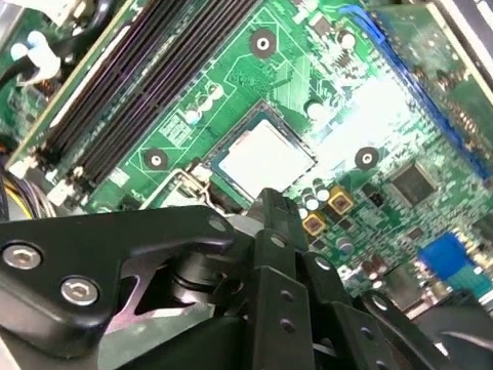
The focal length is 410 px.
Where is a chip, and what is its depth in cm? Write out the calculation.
Position in the image: (410, 180)
Edges: (400, 194), (425, 175)
Span in pixels = sqrt((425 - 400)**2 + (194 - 175)**2) = 31 px
Real span ~ 1.6 cm
Depth = focal length * real span / span in pixels = 410 * 1.6 / 31 = 21.2 cm
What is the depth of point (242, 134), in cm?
19.3
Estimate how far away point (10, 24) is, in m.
0.178
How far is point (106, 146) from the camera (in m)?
0.196
